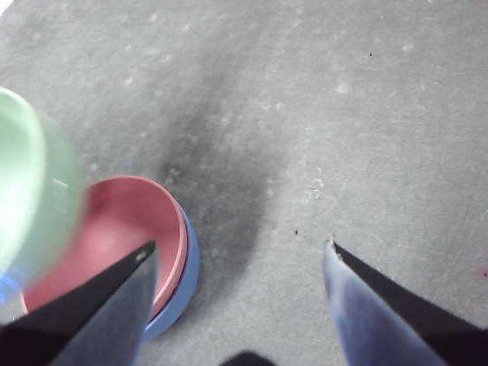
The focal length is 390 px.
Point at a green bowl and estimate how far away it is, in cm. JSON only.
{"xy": [19, 186], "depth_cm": 32.4}
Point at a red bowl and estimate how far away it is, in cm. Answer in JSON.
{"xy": [132, 211], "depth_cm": 39.0}
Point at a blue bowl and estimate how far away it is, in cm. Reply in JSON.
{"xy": [170, 312], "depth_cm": 32.2}
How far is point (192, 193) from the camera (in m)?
0.442
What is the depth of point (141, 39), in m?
0.622
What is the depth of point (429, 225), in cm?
34.4
